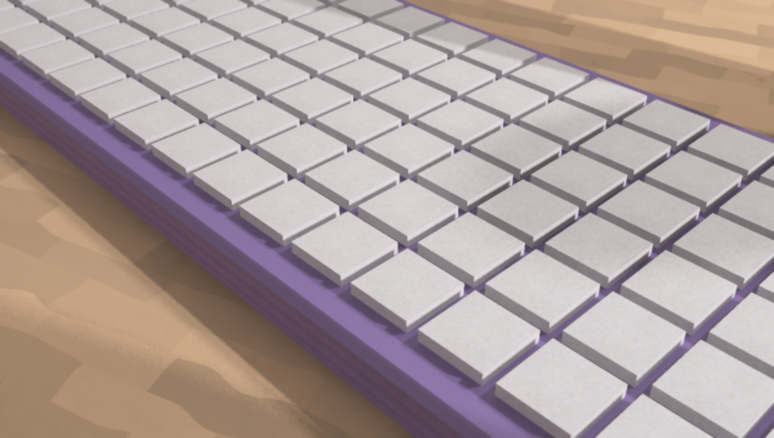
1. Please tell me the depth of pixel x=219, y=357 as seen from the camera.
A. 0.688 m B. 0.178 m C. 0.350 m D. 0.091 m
B.
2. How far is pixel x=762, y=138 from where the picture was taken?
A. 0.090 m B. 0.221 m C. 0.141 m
B.
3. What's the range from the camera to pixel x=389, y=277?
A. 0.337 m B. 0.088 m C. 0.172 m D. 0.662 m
C.
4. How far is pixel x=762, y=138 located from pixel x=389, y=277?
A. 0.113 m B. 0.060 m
A.
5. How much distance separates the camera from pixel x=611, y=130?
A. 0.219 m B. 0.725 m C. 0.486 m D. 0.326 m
A.
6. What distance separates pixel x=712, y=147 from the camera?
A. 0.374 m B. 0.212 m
B.
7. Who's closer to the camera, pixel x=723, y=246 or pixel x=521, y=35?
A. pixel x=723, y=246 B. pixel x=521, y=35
A.
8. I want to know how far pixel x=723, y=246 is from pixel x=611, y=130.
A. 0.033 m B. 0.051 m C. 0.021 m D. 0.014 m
B.
